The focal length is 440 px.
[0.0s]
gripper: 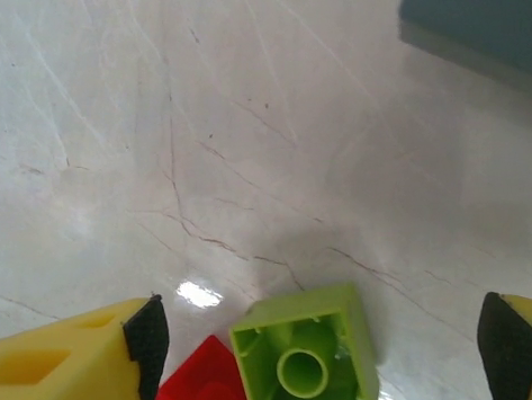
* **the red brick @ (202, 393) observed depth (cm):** 12.0
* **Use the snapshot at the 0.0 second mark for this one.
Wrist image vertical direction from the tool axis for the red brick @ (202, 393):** down
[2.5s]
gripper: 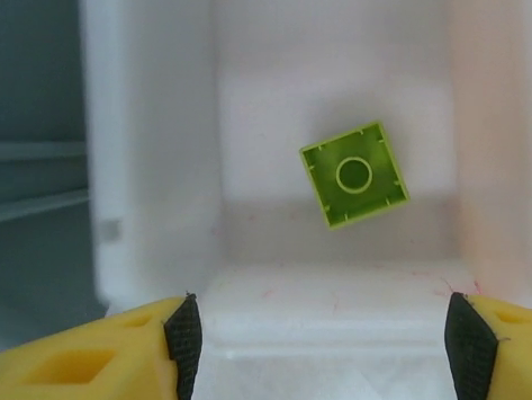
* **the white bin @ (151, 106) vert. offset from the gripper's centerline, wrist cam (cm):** up: 2.8
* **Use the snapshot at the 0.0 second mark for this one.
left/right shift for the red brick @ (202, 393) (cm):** left: 3.2
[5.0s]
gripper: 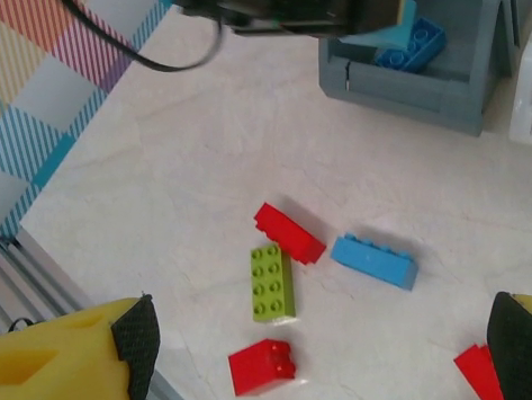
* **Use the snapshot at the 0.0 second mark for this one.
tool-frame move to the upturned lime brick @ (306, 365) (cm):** left: 0.4 / down: 3.4 / forward: 1.5
